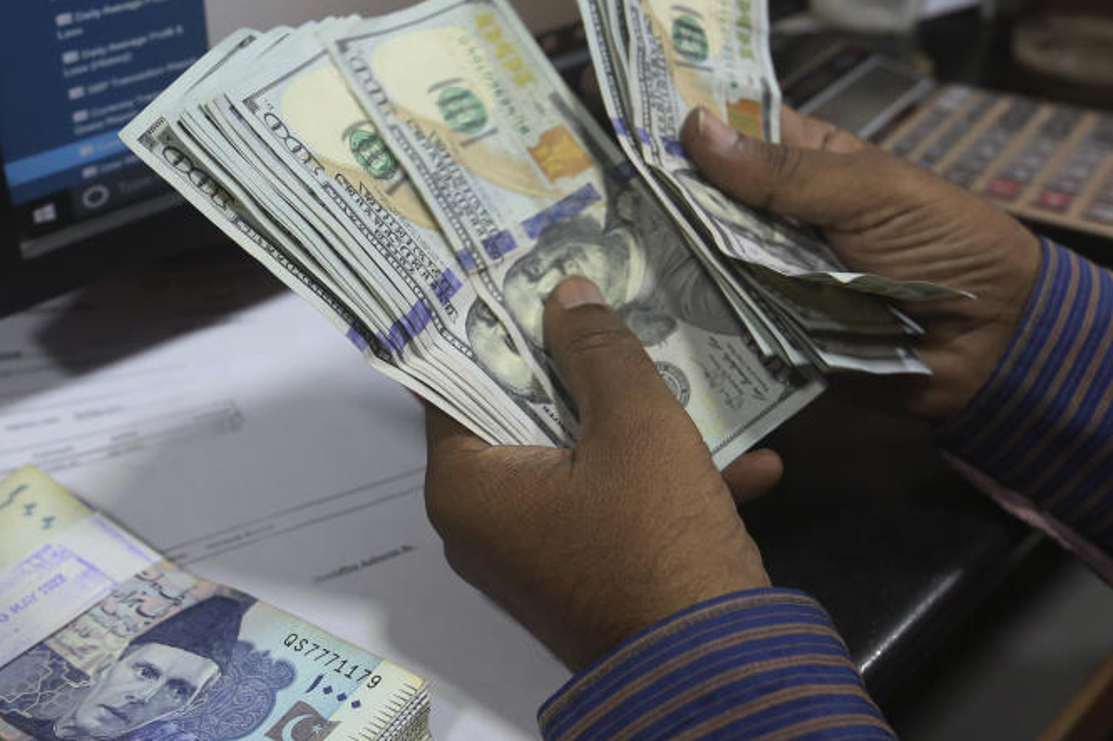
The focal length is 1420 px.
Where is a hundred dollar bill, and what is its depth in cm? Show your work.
Pixel: (553, 201)
Opposite edges: (379, 20), (770, 429)
Span in the image = √((770 − 379)² + (429 − 20)²) = 566 px
True span ≈ 15.3 cm
Distance = focal length × true span ÷ span in the image = 1420 × 15.3 ÷ 566 = 38.4 cm
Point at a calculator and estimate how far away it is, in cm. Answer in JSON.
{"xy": [1006, 143], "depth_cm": 55.1}
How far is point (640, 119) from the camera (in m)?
0.382
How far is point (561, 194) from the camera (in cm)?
39.4
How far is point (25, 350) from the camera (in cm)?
44.2
